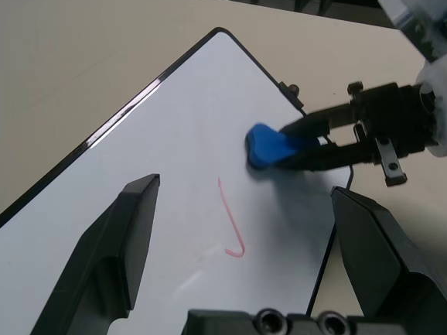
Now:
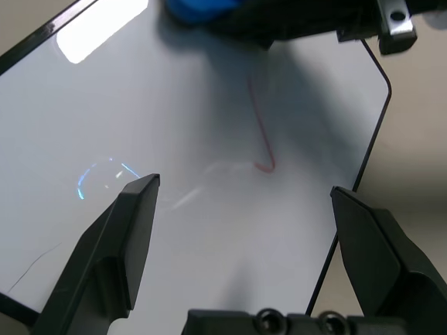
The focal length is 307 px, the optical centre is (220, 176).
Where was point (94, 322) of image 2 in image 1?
on the gripper
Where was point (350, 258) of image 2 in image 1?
on the gripper
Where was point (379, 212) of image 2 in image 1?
on the gripper
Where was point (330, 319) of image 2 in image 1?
on the gripper
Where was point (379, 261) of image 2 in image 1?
on the gripper
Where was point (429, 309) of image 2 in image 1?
on the gripper
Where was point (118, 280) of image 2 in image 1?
on the gripper
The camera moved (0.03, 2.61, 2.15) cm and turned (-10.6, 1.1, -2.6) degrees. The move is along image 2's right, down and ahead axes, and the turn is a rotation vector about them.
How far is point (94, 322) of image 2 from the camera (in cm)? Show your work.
In image 1: it moves with the camera, so can't triangulate
Depth by eye ≈ 7.4 cm
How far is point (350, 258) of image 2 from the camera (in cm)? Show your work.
In image 1: it moves with the camera, so can't triangulate
Depth by eye ≈ 10.6 cm
